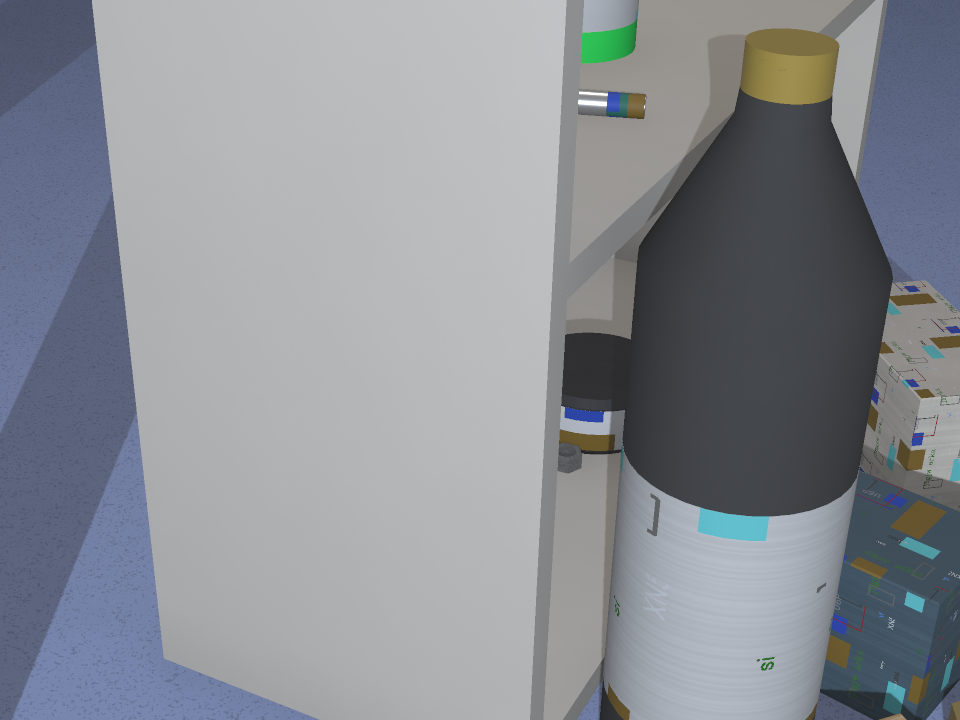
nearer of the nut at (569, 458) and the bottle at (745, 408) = The bottle
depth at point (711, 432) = 49.7 cm
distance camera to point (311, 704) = 63.4 cm
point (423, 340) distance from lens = 51.8 cm
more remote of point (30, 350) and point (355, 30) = Point (30, 350)
